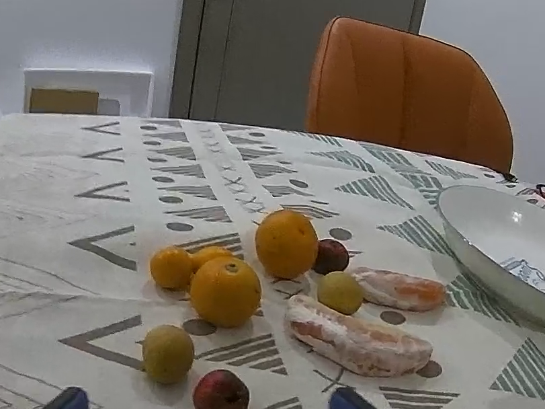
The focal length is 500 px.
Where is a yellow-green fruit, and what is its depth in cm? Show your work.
Pixel: (166, 345)
Endpoints: (168, 325), (168, 383)
Apparent size = 383 - 325 = 58 px
Physical size: about 2.7 cm
Depth = focal length * physical size / apparent size = 500 * 2.7 / 58 = 23.3 cm
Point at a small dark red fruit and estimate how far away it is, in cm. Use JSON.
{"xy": [222, 397], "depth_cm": 20.6}
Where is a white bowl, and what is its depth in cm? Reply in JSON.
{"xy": [527, 254], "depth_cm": 40.5}
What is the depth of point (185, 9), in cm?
153.2
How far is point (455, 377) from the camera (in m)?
0.26
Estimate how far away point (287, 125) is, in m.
1.80
